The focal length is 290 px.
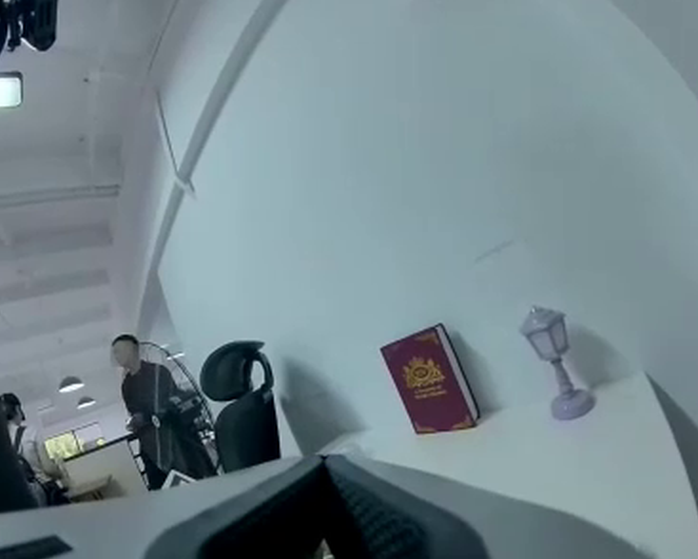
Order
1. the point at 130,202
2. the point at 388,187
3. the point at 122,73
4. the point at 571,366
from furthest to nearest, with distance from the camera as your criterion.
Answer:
the point at 130,202 > the point at 122,73 > the point at 388,187 > the point at 571,366

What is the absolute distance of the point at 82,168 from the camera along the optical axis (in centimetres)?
199.7

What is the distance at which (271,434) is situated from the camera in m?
0.84

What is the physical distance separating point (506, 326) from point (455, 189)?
280 millimetres

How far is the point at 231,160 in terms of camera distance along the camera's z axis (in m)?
1.05

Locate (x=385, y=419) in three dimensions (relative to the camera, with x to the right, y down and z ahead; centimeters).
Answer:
(10.1, 37.5, 72.1)

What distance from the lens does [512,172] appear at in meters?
0.47

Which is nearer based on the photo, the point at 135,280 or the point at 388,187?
the point at 388,187

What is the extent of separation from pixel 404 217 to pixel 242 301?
773 mm

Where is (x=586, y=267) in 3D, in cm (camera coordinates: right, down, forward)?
(39.3, -2.7, 40.5)

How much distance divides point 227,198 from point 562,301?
114.3 centimetres

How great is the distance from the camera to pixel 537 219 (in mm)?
453

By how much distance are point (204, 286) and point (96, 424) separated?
527.9 cm

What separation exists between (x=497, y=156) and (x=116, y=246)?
3756 millimetres

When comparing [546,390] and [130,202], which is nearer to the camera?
[546,390]

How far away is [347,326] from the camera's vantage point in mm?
768

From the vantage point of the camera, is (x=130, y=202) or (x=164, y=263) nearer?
(x=164, y=263)

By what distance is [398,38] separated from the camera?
21.90 inches

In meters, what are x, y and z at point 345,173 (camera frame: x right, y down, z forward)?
(-0.008, -0.266, 0.707)

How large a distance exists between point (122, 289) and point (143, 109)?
222.0 cm

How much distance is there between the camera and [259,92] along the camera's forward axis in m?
0.89

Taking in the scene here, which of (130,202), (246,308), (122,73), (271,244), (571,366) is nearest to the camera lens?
(571,366)

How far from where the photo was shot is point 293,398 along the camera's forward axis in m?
0.98
